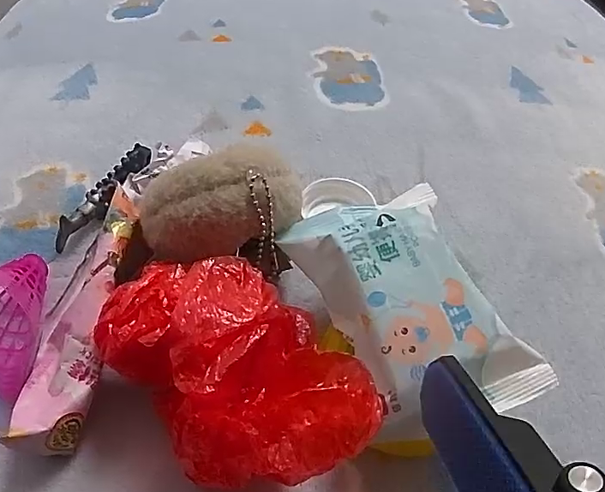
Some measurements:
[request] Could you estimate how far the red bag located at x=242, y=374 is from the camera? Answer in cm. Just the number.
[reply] 16.2
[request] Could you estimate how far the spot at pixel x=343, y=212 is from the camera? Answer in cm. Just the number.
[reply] 21.4
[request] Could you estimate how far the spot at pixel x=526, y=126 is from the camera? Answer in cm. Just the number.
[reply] 35.1
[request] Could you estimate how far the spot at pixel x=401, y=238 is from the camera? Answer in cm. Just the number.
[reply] 19.5
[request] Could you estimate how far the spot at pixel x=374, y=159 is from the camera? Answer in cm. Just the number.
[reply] 31.5
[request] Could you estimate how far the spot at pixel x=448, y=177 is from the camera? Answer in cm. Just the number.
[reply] 30.7
